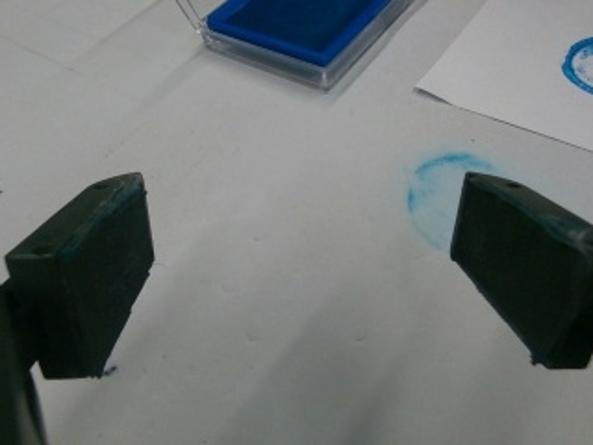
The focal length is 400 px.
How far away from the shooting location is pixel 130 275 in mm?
89

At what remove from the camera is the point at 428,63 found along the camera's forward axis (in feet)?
0.68

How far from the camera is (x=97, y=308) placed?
2.93 inches

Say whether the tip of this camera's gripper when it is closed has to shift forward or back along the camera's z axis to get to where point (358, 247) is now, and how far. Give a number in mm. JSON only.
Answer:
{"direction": "forward", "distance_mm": 48}

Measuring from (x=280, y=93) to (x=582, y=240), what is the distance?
0.16 m

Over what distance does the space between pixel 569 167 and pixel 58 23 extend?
1.072 ft

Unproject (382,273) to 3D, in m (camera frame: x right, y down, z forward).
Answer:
(0.031, 0.019, 0.149)

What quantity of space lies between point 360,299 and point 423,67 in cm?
12.9

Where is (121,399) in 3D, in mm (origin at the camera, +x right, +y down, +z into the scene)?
(-60, 61, 135)

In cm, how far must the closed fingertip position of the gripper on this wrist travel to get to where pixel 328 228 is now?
5.6

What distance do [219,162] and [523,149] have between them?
132 mm

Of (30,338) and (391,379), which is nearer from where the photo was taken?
(30,338)

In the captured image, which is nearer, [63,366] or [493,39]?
[63,366]

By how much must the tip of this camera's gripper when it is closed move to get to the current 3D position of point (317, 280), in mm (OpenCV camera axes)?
(7, 26, 42)

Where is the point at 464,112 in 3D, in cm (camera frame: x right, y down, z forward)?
(7.6, -5.0, 18.5)

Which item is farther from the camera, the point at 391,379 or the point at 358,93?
the point at 358,93

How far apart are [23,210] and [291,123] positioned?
13.6 cm

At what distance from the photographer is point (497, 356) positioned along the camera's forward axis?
13.0 centimetres

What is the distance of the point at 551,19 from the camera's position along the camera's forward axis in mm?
211

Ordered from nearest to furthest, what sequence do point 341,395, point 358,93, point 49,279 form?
point 49,279
point 341,395
point 358,93

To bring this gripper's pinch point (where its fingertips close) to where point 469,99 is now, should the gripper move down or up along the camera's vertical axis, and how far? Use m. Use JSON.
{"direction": "up", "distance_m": 0.053}

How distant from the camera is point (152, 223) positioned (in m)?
0.17

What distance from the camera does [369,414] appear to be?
125 mm

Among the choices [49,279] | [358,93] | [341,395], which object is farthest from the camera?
[358,93]

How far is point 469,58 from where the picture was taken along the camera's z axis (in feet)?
0.67

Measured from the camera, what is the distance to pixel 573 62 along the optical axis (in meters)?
0.19
